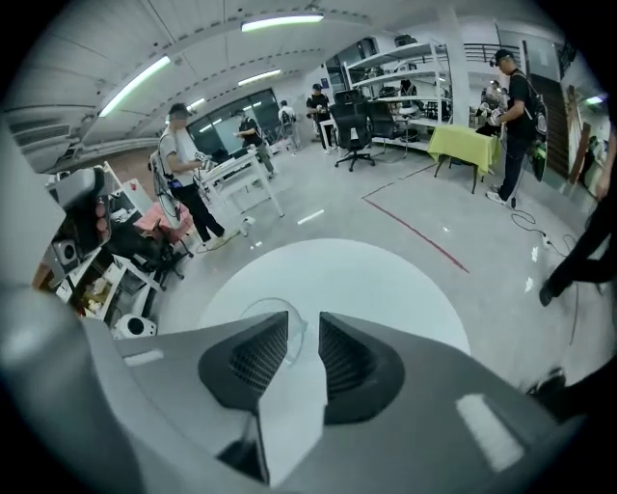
**How far away does the spot at column 418, row 209 sit from the point where this was shot? Reply in plain English.**
The camera sees the spot at column 418, row 209 at a depth of 1.18 meters.

**how far away is the spot at column 422, row 251 from the camera in this shot
Reply in plain English.**
The distance from the camera to the spot at column 422, row 251 comes out to 0.91 meters.

**Between the spot at column 217, row 152 and the spot at column 198, row 313, which is further from where the shot was taken? Reply in plain English.**
Of the pair the spot at column 198, row 313 and the spot at column 217, row 152, the one farther out is the spot at column 217, row 152.

**From the spot at column 217, row 152, how far is the spot at column 364, row 156? Reply in plain English.**
The direct distance between the spot at column 217, row 152 and the spot at column 364, row 156 works out to 3.82 meters.

